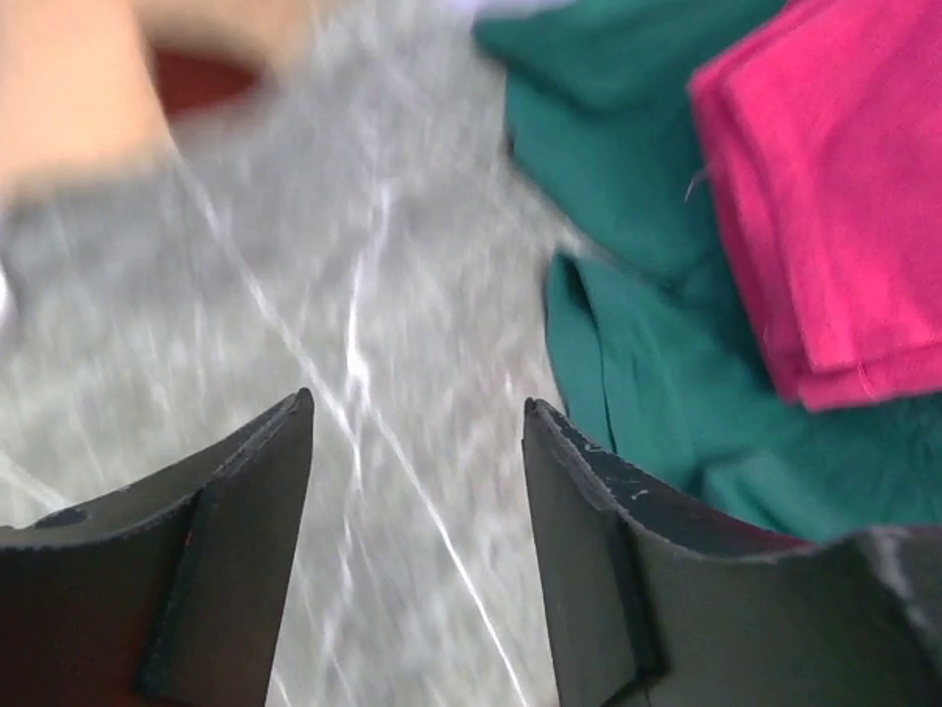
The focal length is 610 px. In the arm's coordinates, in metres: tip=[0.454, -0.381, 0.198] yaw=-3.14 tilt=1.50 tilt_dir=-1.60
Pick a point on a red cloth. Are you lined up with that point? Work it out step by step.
Red cloth: pixel (819, 114)
Spot straight below the gripper: (265, 572)
Gap right in the image ≈ 0.249 m
Gap up in the image ≈ 0.253 m
Image right, in the arm's axes = (cos(yaw), sin(yaw)) = (cos(-3.14), sin(-3.14)) = (-1.000, -0.002)
Image up, in the arm's axes = (-sin(yaw), cos(yaw)) = (0.002, -1.000)
Move = gap right * image right + gap up * image up = 0.249 * (-1.000, -0.002) + 0.253 * (0.002, -1.000) = (-0.248, -0.253) m
New position = tip + move = (0.454, -0.381) + (-0.248, -0.253) = (0.206, -0.634) m
Distance to move = sqrt((-0.248)^2 + (-0.253)^2) = 0.354 m
Lined up (within 0.02 m)? 0.354 >= 0.02, so no
